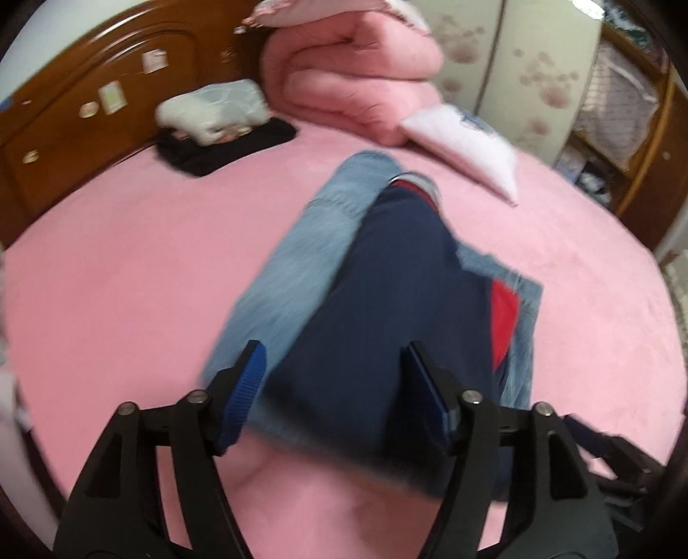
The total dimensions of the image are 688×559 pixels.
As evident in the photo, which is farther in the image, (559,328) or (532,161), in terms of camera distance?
(532,161)

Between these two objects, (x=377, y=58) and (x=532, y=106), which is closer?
(x=377, y=58)

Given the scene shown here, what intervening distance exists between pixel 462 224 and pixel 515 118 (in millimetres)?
1942

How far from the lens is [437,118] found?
0.761 m

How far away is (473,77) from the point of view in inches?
60.83

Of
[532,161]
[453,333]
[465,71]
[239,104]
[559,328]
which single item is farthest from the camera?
[465,71]

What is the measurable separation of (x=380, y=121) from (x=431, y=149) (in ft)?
0.660

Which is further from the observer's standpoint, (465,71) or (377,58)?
(465,71)

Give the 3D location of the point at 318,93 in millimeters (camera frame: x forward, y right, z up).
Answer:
(841, -76, 705)

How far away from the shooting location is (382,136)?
2.696ft

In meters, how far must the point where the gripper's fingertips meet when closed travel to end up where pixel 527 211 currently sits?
0.865

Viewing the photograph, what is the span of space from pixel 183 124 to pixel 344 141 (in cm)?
52.4

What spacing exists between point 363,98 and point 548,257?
792 millimetres

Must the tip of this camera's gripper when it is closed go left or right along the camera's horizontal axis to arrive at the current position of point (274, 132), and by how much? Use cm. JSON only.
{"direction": "left", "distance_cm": 20.4}

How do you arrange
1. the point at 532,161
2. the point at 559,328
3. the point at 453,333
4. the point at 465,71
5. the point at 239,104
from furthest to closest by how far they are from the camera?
the point at 465,71, the point at 532,161, the point at 239,104, the point at 559,328, the point at 453,333

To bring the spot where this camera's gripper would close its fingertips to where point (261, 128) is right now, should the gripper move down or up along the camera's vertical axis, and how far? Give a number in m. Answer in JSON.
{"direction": "up", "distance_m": 0.514}

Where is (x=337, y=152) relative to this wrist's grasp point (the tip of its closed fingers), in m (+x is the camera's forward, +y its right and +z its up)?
(0.589, -0.003, 0.401)

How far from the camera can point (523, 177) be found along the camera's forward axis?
870mm

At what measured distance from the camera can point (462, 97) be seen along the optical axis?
5.742 feet

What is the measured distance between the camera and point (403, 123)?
78.1 cm

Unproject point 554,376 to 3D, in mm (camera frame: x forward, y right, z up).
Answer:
(339, 400, -185)

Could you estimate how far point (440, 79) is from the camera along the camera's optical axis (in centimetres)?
175.0

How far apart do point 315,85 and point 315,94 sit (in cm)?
4.1

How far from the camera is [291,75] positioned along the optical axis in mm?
874

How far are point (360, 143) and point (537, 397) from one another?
2.727 feet

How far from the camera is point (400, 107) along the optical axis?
0.787 meters

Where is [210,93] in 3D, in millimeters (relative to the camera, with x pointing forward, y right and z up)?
(639, -419, 601)
